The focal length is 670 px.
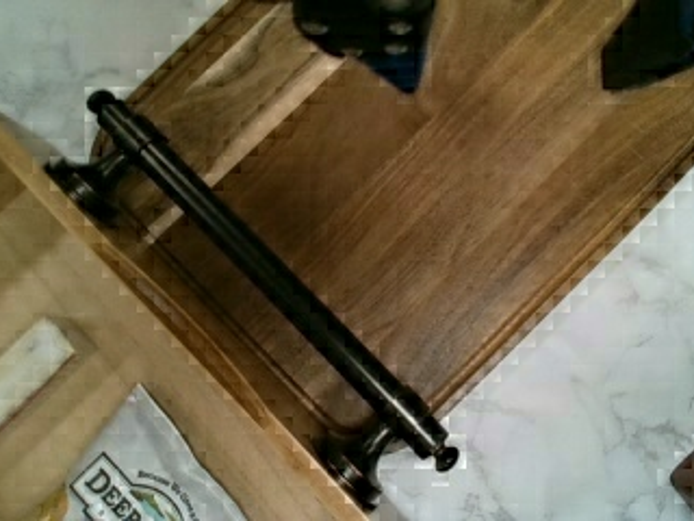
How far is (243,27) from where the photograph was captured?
1.552 feet

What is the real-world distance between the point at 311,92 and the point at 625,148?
222 millimetres

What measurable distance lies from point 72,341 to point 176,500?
12.3 cm

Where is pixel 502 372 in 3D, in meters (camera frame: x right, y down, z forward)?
(0.106, 0.077, 0.454)

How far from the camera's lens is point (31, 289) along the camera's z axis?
0.45 metres

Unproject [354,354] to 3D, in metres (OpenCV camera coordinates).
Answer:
(0.004, 0.053, 0.379)

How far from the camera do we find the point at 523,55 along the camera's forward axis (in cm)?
46.5

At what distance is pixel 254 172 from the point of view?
46.7 cm

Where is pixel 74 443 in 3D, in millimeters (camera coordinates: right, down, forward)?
(-171, 115, 433)

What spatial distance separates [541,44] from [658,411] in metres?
0.27

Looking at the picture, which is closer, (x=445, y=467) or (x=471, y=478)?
(x=445, y=467)

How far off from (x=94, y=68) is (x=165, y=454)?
27.1 cm

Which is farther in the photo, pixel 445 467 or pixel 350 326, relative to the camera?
pixel 350 326

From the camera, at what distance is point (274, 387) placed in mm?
414

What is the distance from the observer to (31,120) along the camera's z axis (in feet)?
1.58

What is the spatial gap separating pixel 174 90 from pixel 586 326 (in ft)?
1.08

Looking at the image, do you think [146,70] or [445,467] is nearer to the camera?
[445,467]

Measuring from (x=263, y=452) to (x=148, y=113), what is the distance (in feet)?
0.80

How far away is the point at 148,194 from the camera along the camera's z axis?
18.20 inches

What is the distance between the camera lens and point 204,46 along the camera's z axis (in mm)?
475

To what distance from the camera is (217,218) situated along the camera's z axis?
39.1 cm
